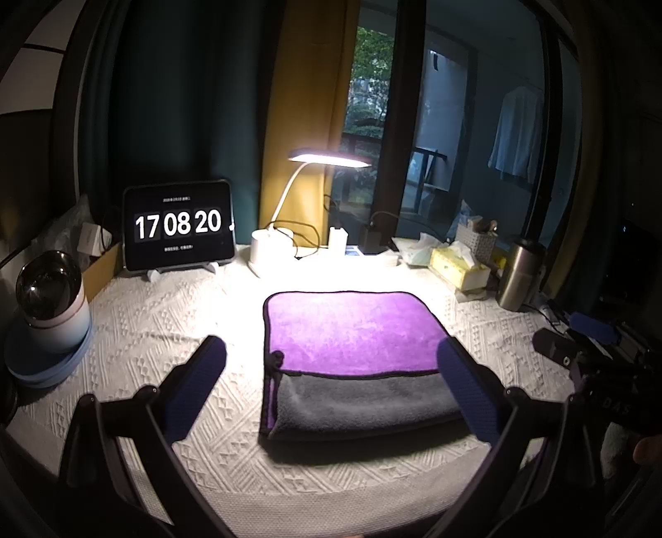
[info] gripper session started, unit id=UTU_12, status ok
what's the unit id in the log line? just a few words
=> the unit id is UTU_12
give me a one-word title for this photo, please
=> desk
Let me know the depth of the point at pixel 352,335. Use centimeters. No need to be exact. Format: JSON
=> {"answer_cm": 38}
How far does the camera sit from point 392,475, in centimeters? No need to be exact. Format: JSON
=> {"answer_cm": 19}
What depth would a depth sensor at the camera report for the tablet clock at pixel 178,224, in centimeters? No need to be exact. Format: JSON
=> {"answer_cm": 46}
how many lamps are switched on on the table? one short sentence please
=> there is one lamp switched on.
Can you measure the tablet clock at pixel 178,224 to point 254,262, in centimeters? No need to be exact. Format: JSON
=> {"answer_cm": 19}
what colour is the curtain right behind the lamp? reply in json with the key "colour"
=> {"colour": "yellow"}
